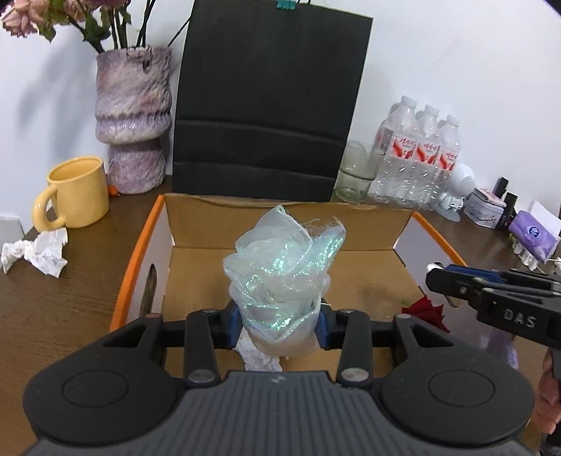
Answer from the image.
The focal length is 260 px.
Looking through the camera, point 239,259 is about 5.3 in away.
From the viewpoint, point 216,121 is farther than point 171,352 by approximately 5.8 in.
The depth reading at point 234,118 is 13.4 in.
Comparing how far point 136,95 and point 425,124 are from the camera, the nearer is point 136,95.
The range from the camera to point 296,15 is 10.5 in.
